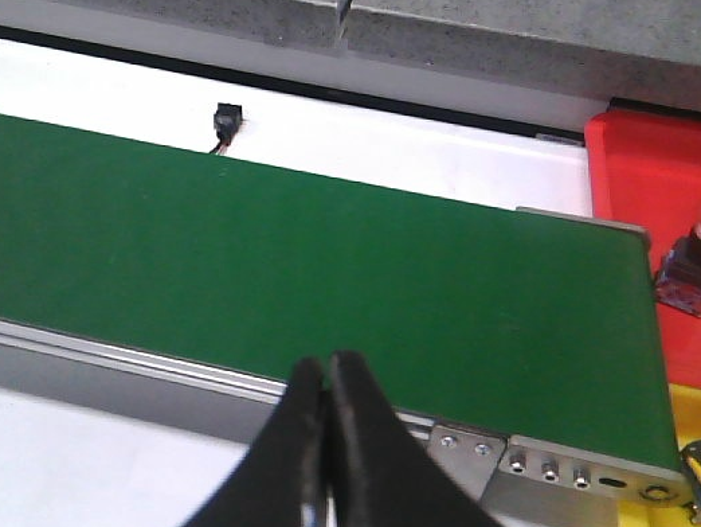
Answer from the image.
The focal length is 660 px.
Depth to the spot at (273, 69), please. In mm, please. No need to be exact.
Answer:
569 millimeters.
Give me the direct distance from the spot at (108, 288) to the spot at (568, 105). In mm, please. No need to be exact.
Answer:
381 millimeters.
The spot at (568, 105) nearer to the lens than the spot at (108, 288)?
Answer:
No.
